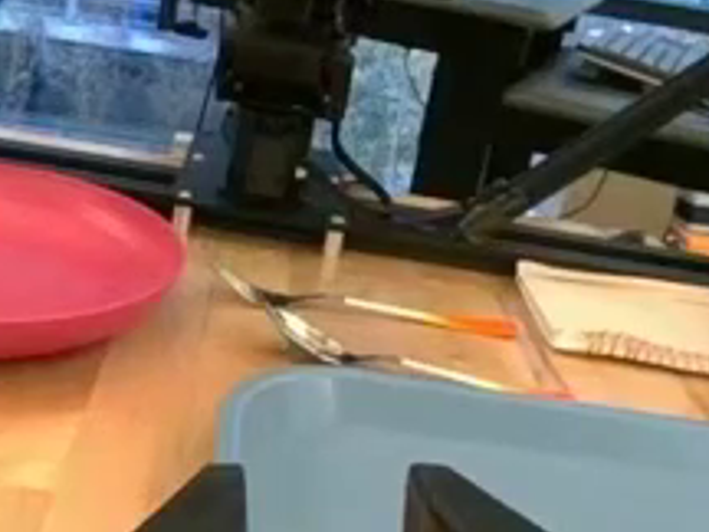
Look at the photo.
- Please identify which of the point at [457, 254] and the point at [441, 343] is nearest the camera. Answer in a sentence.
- From the camera's viewpoint, the closer of the point at [457, 254] and the point at [441, 343] is the point at [441, 343].
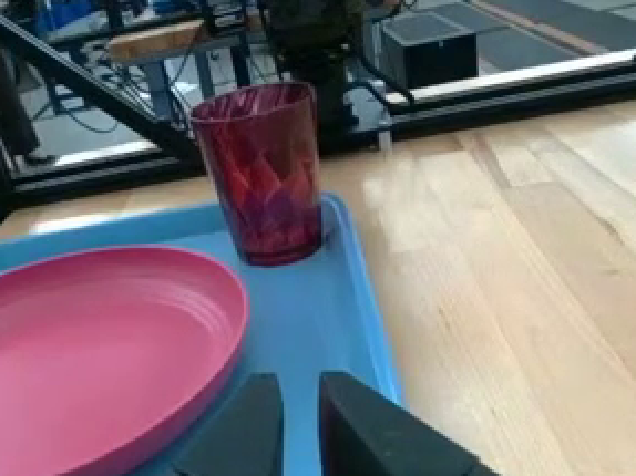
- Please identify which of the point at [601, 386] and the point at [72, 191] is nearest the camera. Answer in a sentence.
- From the camera's viewpoint, the closer of the point at [601, 386] and the point at [72, 191] is the point at [601, 386].
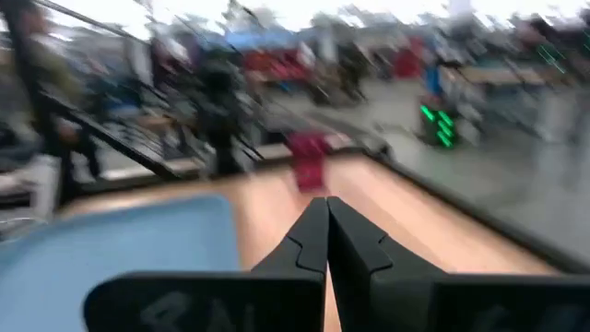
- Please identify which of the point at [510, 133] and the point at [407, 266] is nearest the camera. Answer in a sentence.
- From the camera's viewpoint, the closer of the point at [510, 133] and the point at [407, 266] is the point at [407, 266].
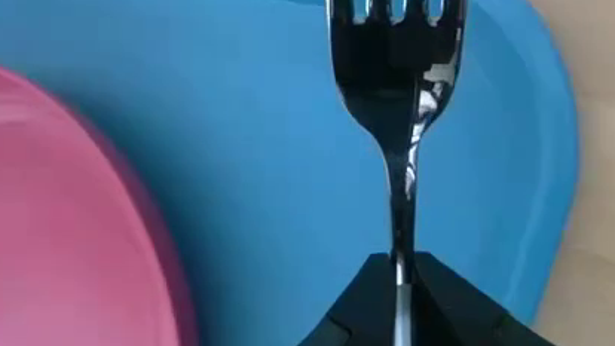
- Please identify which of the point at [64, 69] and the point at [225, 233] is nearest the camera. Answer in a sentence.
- From the camera's viewpoint, the closer of the point at [64, 69] and the point at [225, 233] is the point at [225, 233].
